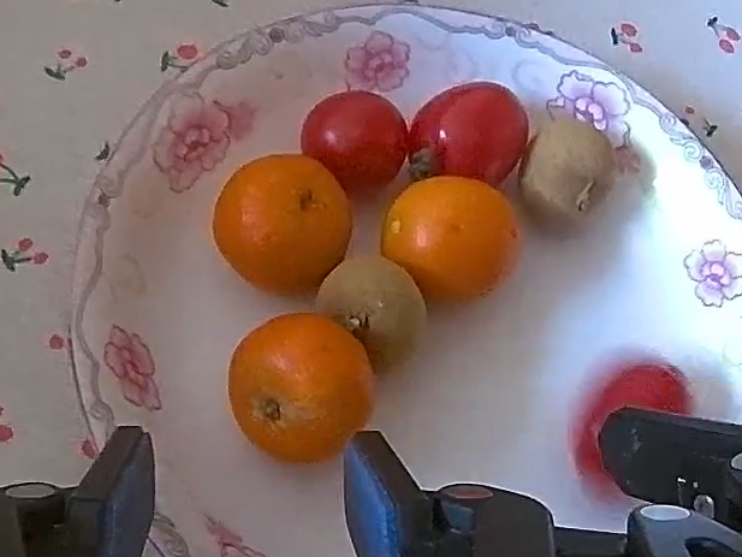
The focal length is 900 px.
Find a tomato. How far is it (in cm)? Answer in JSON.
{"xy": [474, 129], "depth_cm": 23.2}
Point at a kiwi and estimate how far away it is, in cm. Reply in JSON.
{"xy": [367, 296], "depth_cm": 20.5}
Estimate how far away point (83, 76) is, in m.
0.271
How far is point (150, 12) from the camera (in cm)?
28.7
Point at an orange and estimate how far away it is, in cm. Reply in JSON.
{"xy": [301, 384], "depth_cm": 19.1}
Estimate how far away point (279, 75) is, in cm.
24.3
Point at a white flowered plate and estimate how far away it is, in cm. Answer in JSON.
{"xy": [675, 274], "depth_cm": 23.6}
